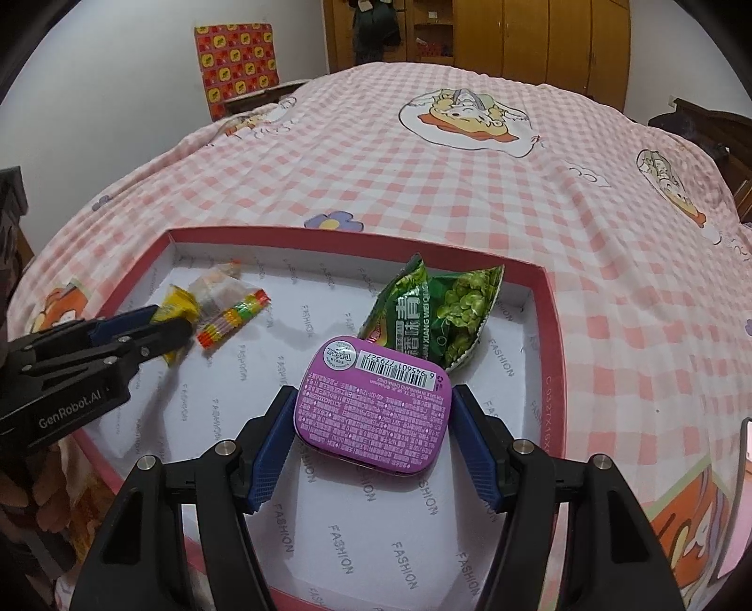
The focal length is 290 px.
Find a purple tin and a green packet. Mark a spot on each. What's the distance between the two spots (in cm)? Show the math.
Purple tin: pixel (374, 406), depth ~ 10.1 cm
Green packet: pixel (426, 317), depth ~ 11.8 cm
Offset across the image ~ 3.9 cm
Depth offset = 11.8 - 10.1 = 1.7 cm
Total distance = sqrt(offset across the image**2 + depth offset**2) = sqrt(3.9**2 + 1.7**2) = 4.3 cm
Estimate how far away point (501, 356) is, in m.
0.136
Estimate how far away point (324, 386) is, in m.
0.103
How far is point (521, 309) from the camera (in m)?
0.149
